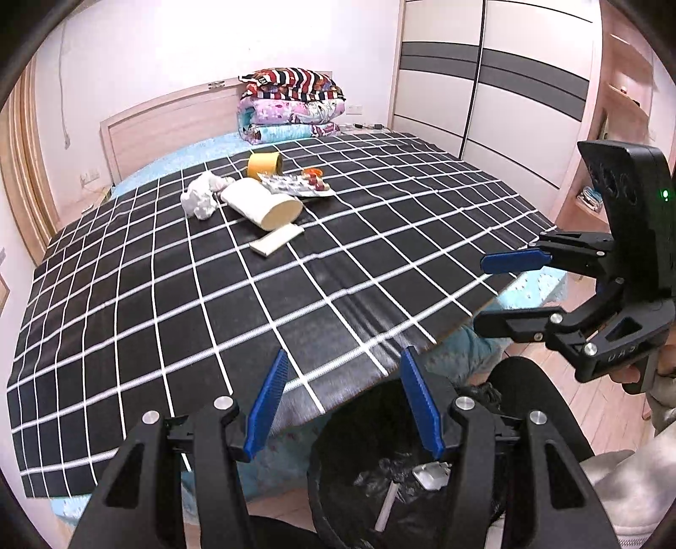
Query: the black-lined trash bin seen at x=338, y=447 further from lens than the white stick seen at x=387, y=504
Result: No
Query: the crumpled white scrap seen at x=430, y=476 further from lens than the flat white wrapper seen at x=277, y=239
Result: Yes
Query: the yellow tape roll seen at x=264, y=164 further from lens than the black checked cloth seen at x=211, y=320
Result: Yes
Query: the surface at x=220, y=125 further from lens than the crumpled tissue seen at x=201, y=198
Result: Yes
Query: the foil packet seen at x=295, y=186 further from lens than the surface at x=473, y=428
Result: Yes
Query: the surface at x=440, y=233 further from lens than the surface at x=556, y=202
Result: No
